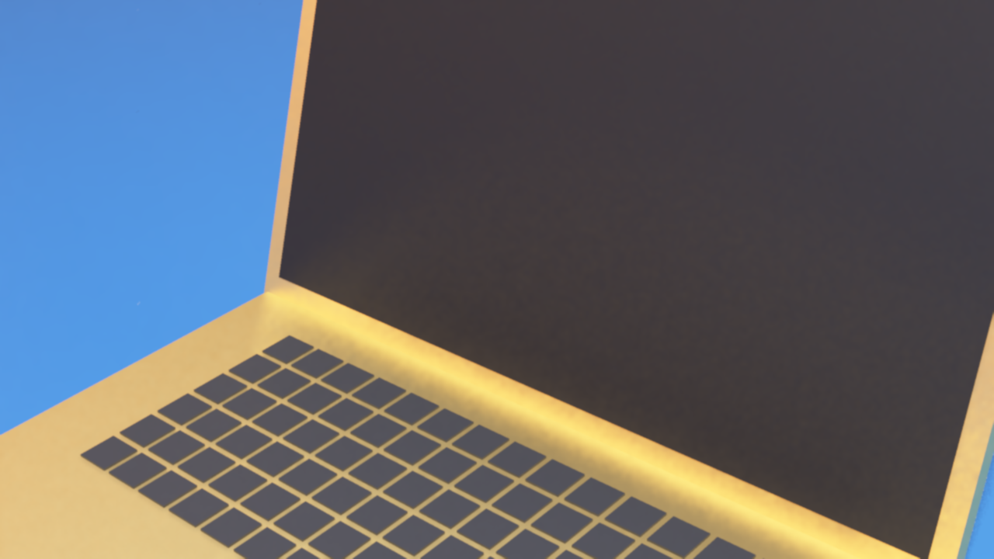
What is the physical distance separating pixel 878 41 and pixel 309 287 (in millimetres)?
296

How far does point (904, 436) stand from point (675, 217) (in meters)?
0.115

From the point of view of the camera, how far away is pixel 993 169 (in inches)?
18.69

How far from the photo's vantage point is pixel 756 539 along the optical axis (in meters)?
0.530

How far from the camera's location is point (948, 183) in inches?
19.08

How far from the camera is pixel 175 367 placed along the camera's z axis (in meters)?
0.651

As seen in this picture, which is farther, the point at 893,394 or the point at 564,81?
the point at 564,81

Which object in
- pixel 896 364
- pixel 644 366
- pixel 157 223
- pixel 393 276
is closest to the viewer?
pixel 896 364

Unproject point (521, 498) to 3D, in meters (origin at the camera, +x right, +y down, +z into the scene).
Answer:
(0.009, 0.081, 0.556)

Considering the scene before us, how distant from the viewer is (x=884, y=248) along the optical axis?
50.1 cm

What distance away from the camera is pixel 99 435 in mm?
609

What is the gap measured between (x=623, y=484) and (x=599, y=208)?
10.5cm

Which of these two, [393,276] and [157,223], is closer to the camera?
[393,276]

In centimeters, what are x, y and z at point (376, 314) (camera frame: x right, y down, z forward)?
(-5.3, 1.5, 65.9)

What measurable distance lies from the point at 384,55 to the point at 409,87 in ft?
0.065

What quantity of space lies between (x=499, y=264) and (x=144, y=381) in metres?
0.163

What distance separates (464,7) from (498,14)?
1.8 centimetres

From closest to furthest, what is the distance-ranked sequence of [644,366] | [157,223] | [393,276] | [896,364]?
1. [896,364]
2. [644,366]
3. [393,276]
4. [157,223]

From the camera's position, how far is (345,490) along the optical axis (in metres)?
0.567

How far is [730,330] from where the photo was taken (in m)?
0.543

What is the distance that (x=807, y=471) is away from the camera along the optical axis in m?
0.527

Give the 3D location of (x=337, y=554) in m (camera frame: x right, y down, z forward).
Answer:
(-0.057, 0.098, 0.534)

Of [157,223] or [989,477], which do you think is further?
[157,223]
